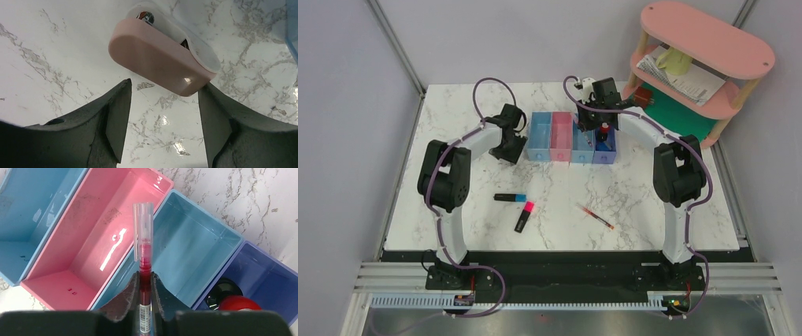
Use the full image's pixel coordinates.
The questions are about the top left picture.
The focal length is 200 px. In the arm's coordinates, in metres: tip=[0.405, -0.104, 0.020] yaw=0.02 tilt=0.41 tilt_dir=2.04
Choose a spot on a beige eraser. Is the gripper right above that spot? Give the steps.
Beige eraser: at (158, 62)
Spot straight below the gripper: (165, 77)
Error right in the image ≈ 0.002 m
Error up in the image ≈ 0.031 m
Image right, in the arm's axes = (cos(yaw), sin(yaw)) = (cos(0.02), sin(0.02)) = (1.000, 0.020)
Image up, in the arm's axes = (-sin(yaw), cos(yaw)) = (-0.020, 1.000)
Move = error right * image right + error up * image up = 0.002 * (1.000, 0.020) + 0.031 * (-0.020, 1.000) = (0.001, 0.031) m
Goal = tip + move = (0.405, -0.104) + (0.001, 0.031) = (0.406, -0.073) m
Length of the move = sqrt(0.001^2 + 0.031^2) = 0.031 m
Lined up (within 0.02 m)? 0.031 >= 0.02, so no
